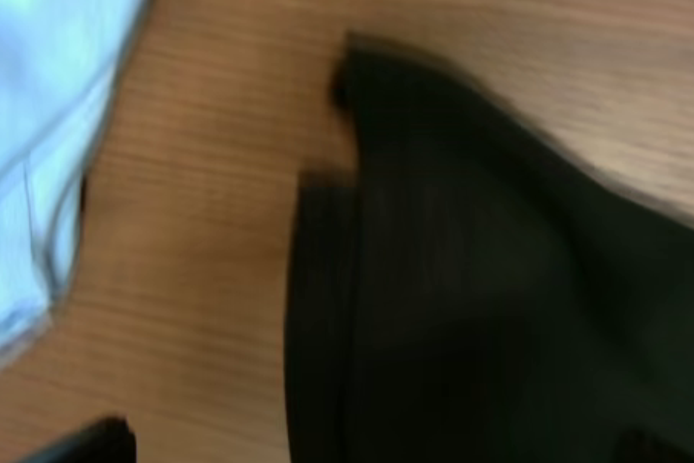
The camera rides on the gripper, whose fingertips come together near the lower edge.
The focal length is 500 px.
To line the gripper up with the black fabric at <524, 322>, it needs to move 4.9 cm right.
The gripper's remaining advance to be level with the black fabric at <524, 322> is 6.7 cm.
